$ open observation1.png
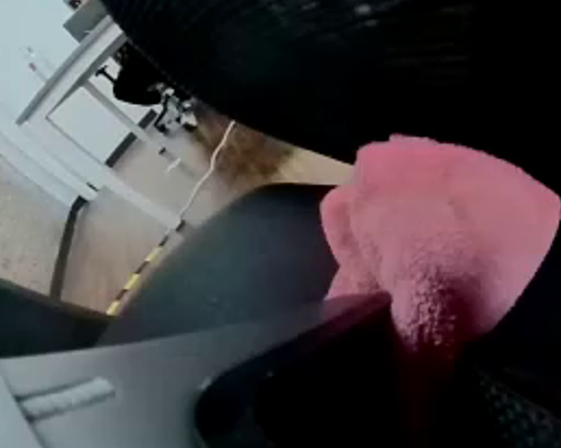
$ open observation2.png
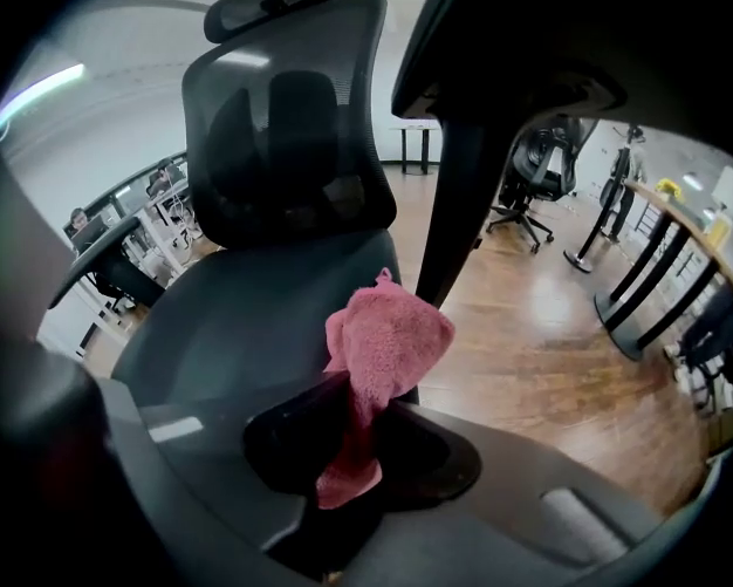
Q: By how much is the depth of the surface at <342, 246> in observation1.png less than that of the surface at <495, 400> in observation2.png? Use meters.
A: 0.329 meters.
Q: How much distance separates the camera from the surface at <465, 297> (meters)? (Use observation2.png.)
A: Approximately 0.765 meters.
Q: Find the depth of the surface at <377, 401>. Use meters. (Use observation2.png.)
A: Approximately 0.098 meters.
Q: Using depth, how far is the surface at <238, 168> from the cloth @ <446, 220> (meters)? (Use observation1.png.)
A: Approximately 1.325 meters.
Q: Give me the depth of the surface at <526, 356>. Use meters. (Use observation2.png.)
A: Approximately 0.534 meters.
